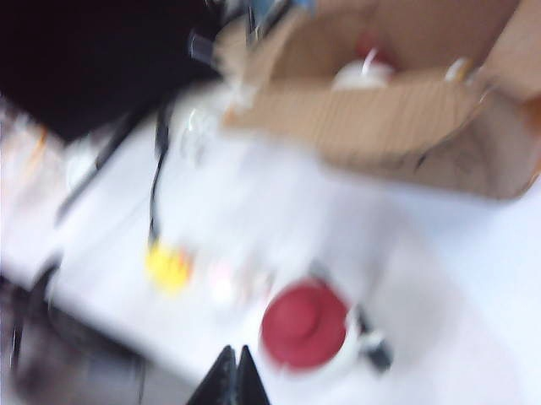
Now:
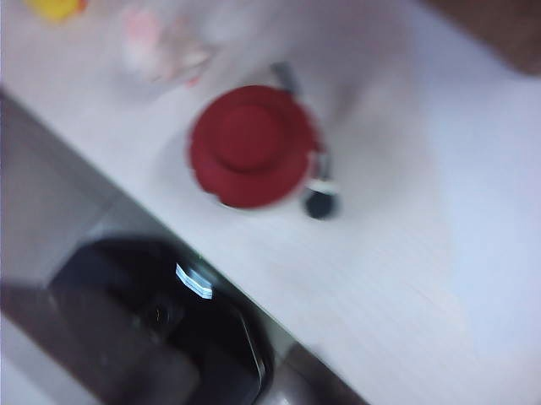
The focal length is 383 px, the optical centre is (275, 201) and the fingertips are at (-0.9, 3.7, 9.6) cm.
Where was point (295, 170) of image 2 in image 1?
[337, 327]
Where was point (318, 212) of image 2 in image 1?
[381, 365]
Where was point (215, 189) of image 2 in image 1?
[285, 358]
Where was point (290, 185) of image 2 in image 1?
[339, 342]
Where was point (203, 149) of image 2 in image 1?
[271, 334]
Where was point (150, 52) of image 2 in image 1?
[229, 286]
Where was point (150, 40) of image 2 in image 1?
[228, 278]
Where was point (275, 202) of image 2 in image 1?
[333, 357]
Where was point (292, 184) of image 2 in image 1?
[341, 341]
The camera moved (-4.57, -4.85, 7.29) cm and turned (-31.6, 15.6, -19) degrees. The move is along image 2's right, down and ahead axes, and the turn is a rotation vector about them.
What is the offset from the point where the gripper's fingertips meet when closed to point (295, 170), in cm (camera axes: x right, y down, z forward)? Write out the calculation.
Same point in image 1: (337, 327)
Lens distortion: small
With the camera's turn undone = (337, 327) rotated by (31.6, -15.6, 19) degrees = (223, 108)
Disparity in x = 223 − 295 = -72 px
Pixels from centre = 223 − 275 = -52 px
Depth = (focal length × move right − pixels from centre × move ahead) / disparity = (383 × (-4.57) − (-52) × 7.29) / (-72) = (-1750.31 − (-379.08)) / (-72) = -1371.23 / (-72) = 19.0 cm
Right of the camera = (x − centre x) × depth / focal length = (295 − 275) × 19.0 / 383 = 1.0 cm
Down from the camera = (y − centre y) × depth / focal length = (170 − 201) × 19.0 / 383 = -1.5 cm
From the fingertips = (right, down, depth) − fingertips = (1.0, -1.5, 19.0) − (-0.9, 3.7, 9.6) = (1.9, -5.2, 9.4) cm
Is that point where the fingertips would close? no
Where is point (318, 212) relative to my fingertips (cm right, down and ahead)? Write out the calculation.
Same point in image 1: (381, 365)
Lens distortion: small
With the camera's turn undone = (381, 365) rotated by (31.6, -15.6, 19) degrees = (250, 152)
Disparity in x = 250 − 318 = -68 px
Pixels from centre = 250 − 275 = -25 px
Depth = (focal length × move right − pixels from centre × move ahead) / disparity = (383 × (-4.57) − (-25) × 7.29) / (-68) = (-1750.31 − (-182.25)) / (-68) = -1568.06 / (-68) = 23.1 cm
Right of the camera = (x − centre x) × depth / focal length = (318 − 275) × 23.1 / 383 = 2.6 cm
Down from the camera = (y − centre y) × depth / focal length = (212 − 201) × 23.1 / 383 = 0.7 cm
From the fingertips = (right, down, depth) − fingertips = (2.6, 0.7, 23.1) − (-0.9, 3.7, 9.6) = (3.5, -3.0, 13.5) cm
Is that point where the fingertips would close? no
